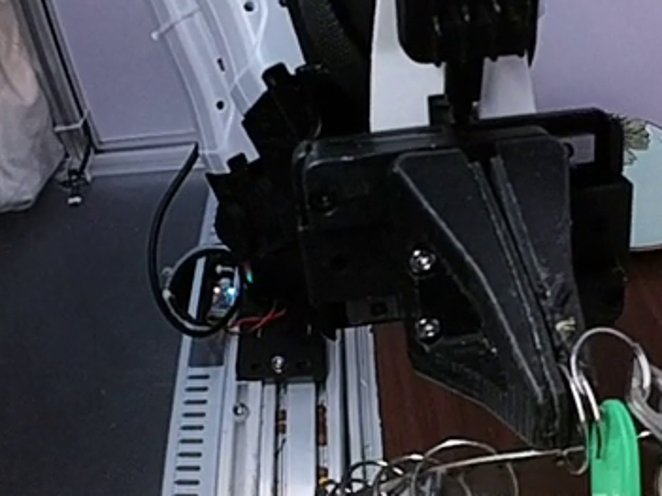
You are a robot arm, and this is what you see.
| camera range to the surface at 253,163 (cm) | 41 |
| camera range to the surface at 472,323 (cm) | 17 |
| camera range to the surface at 14,264 (cm) | 59 |
